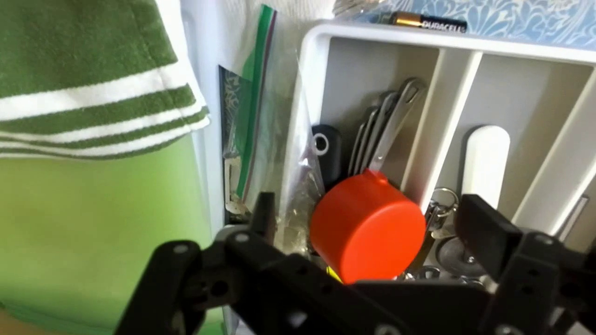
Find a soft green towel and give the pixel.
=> (83,42)
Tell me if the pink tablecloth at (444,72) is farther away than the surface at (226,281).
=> Can't see any pink tablecloth.
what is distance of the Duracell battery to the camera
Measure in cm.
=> 23.8 centimetres.
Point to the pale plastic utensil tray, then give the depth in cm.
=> (372,34), 22.1 centimetres
